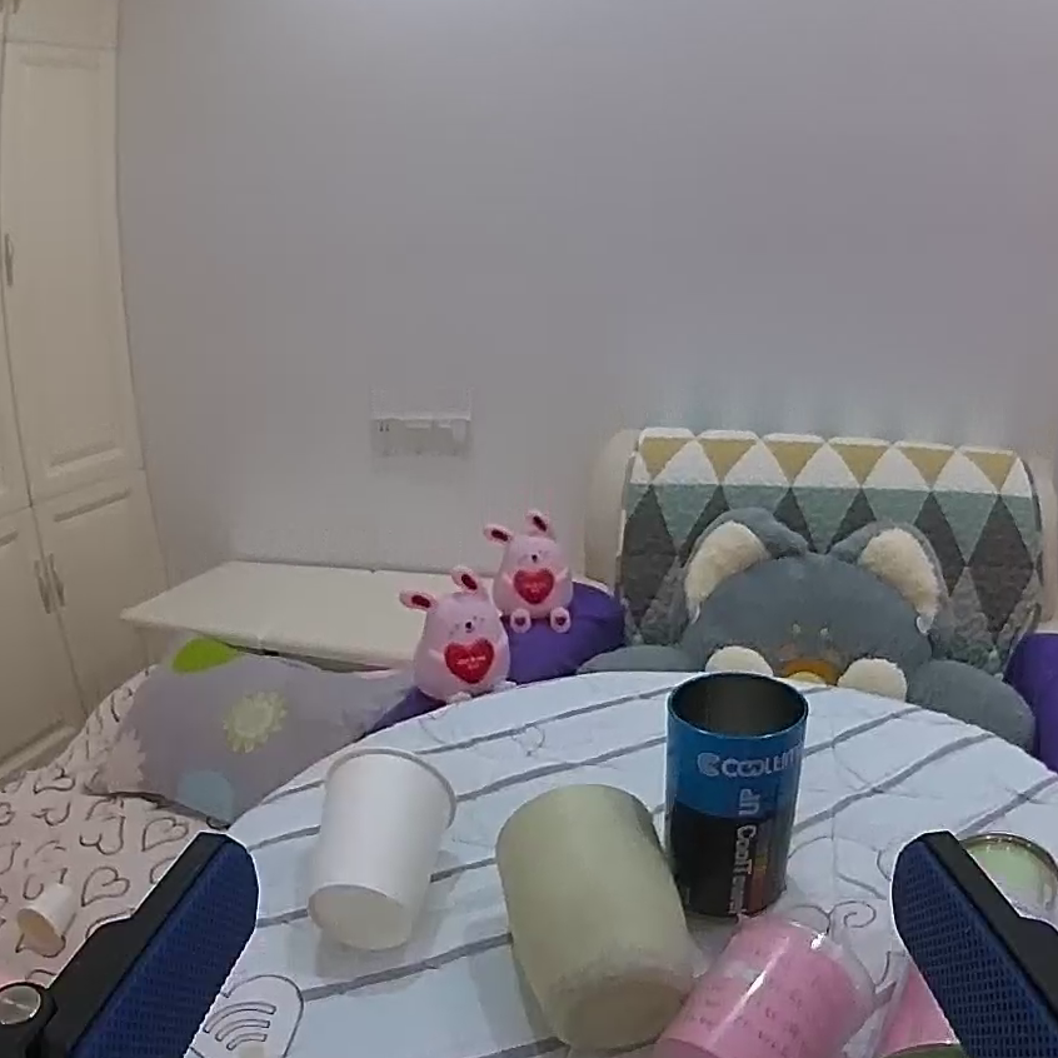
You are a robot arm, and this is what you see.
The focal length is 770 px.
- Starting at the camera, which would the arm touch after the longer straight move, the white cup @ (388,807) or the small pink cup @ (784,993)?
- The white cup.
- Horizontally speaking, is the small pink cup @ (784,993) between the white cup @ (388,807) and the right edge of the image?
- Yes.
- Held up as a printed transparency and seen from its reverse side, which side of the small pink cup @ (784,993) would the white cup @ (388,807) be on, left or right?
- Right.
